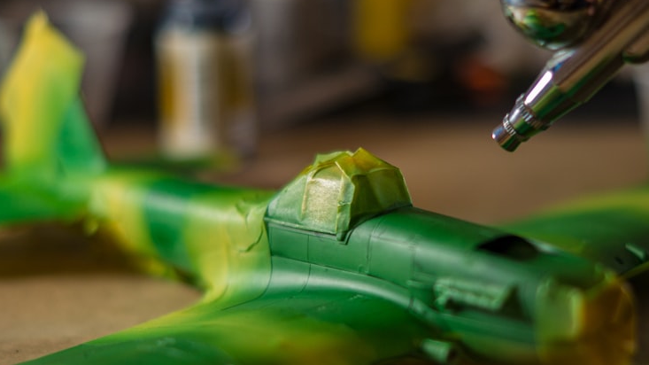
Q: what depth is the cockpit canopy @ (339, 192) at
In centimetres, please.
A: Estimated at 38.6 cm.
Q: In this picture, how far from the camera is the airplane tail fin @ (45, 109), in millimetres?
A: 501 mm from the camera.
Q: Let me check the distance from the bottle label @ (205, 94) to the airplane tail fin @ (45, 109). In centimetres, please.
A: I'd say 7.8 cm.
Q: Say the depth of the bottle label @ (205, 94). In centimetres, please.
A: Approximately 56.3 cm.
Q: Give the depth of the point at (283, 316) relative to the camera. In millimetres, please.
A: It's about 375 mm away.
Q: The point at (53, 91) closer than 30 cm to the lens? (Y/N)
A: N.
